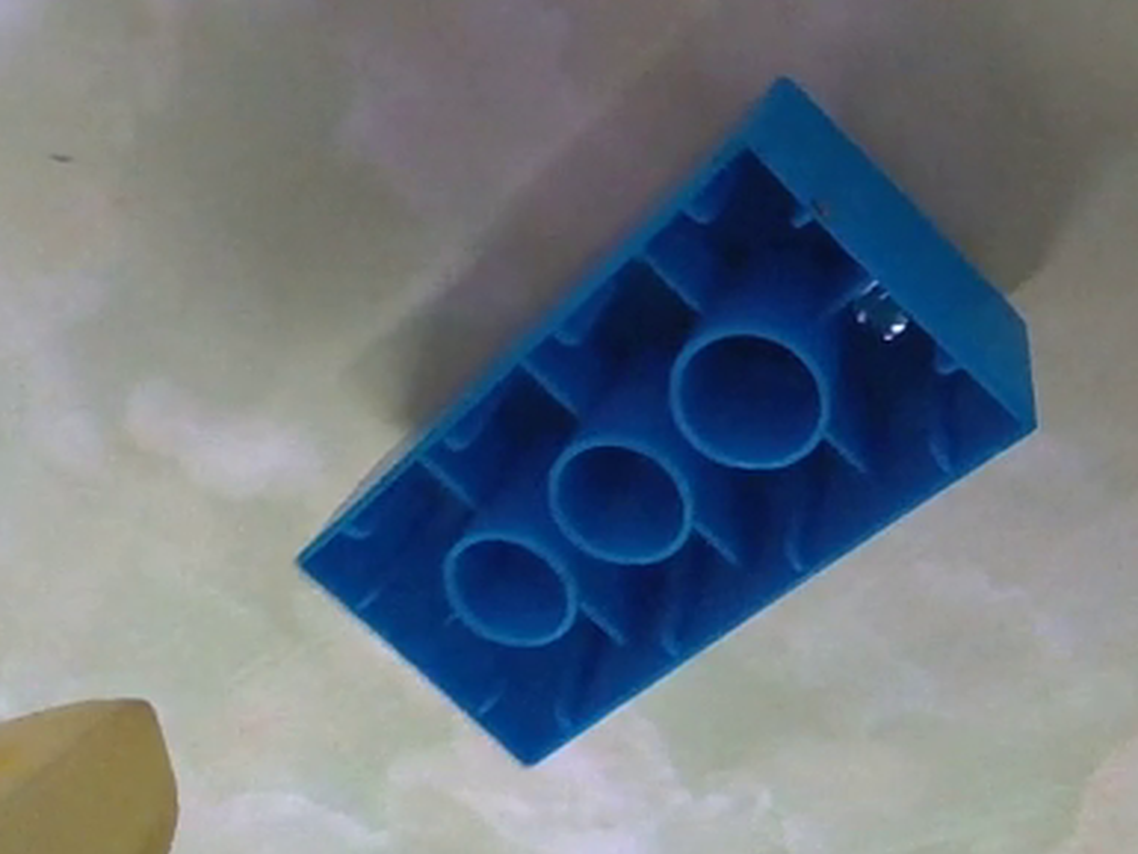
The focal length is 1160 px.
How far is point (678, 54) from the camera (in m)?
0.106
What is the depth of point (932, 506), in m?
0.119
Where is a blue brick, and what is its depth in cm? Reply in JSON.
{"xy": [675, 406], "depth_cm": 9.4}
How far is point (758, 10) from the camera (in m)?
0.103
